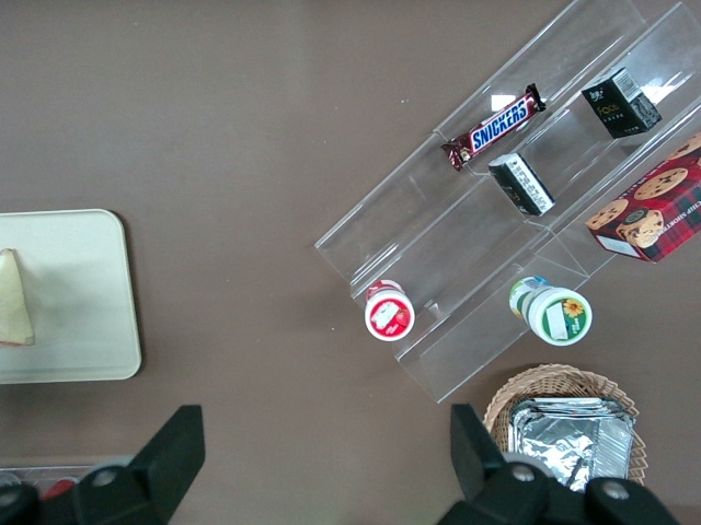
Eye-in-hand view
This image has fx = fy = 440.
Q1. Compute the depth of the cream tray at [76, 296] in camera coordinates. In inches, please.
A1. About 25.4 in from the camera.

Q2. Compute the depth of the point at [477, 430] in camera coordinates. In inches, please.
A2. About 4.7 in from the camera.

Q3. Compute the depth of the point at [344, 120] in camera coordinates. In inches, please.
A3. About 23.4 in from the camera.

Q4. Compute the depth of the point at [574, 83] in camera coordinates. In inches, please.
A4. About 22.1 in from the camera.

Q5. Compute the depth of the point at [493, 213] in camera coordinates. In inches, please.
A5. About 24.3 in from the camera.

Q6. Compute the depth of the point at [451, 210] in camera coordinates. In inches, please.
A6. About 24.1 in from the camera.

